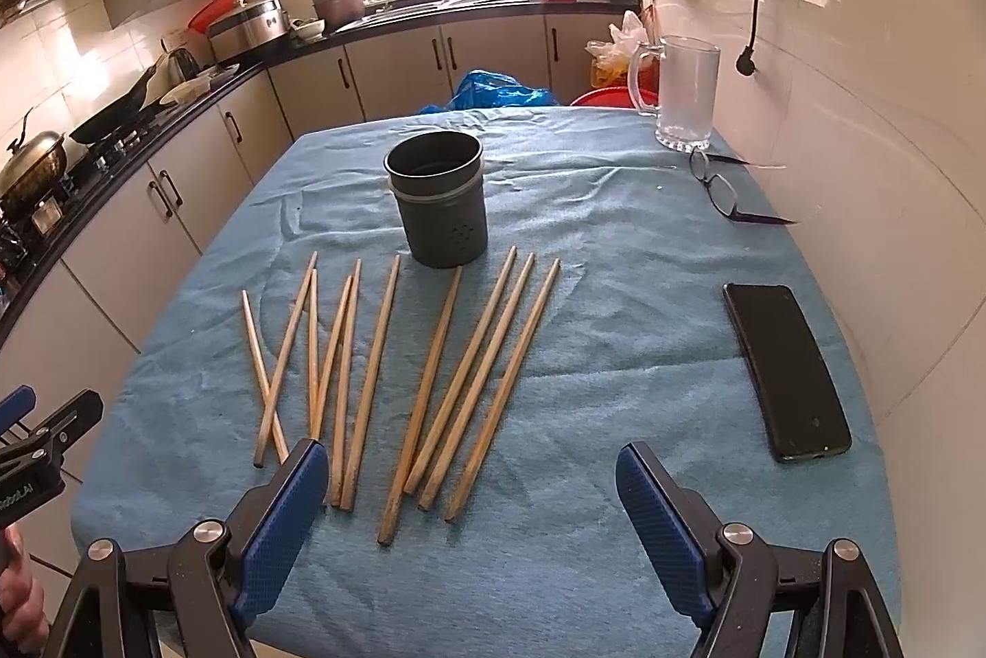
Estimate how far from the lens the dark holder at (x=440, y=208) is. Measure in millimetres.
323 mm.
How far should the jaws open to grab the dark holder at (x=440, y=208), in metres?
0.071 m.
